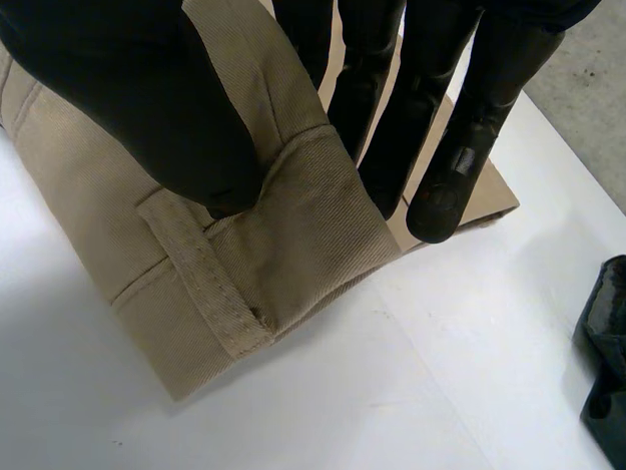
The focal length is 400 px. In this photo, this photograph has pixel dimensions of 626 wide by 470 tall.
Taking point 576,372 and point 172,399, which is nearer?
point 172,399

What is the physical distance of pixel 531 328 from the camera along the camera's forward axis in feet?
0.92

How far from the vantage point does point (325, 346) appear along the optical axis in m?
0.18

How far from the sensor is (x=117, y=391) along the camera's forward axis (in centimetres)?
13.1

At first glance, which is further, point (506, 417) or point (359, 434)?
point (506, 417)

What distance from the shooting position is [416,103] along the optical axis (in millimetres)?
124

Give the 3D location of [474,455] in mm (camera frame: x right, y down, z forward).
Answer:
(82, 112, 200)

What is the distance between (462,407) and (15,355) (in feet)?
0.66

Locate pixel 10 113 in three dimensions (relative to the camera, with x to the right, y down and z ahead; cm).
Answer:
(-10.7, -4.3, 13.8)

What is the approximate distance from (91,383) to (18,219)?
64 mm

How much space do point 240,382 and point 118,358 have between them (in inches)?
1.80

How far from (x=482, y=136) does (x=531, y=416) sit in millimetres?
200

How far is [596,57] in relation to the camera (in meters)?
0.55

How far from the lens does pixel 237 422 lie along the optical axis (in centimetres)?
14.7

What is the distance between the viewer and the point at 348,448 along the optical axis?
6.49 inches

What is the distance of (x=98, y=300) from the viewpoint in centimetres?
14.1
